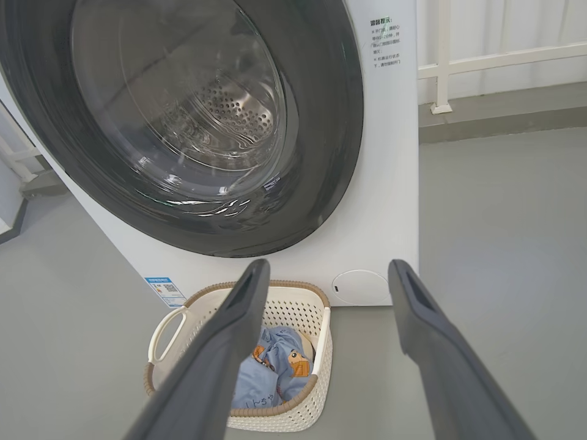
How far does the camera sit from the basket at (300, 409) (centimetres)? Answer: 39.1 centimetres from the camera.
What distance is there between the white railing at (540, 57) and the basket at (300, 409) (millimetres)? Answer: Roughly 1235 millimetres.
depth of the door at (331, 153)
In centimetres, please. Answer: Estimated at 35.1 centimetres.
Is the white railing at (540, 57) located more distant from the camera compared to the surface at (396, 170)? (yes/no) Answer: yes
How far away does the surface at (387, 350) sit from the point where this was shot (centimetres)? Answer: It's about 53.2 centimetres away.
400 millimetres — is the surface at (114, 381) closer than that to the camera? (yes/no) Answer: no
